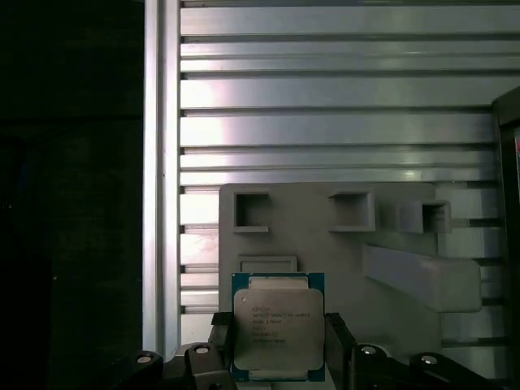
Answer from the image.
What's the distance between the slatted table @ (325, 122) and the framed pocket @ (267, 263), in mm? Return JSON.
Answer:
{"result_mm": 156}
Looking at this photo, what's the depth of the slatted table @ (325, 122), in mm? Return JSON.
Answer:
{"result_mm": 334}
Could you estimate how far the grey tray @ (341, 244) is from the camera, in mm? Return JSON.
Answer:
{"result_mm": 317}
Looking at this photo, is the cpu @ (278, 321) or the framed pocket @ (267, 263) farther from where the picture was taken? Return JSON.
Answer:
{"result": "framed pocket"}
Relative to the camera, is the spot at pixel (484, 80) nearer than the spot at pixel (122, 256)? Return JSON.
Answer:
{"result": true}
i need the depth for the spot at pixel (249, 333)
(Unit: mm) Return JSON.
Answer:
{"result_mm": 150}
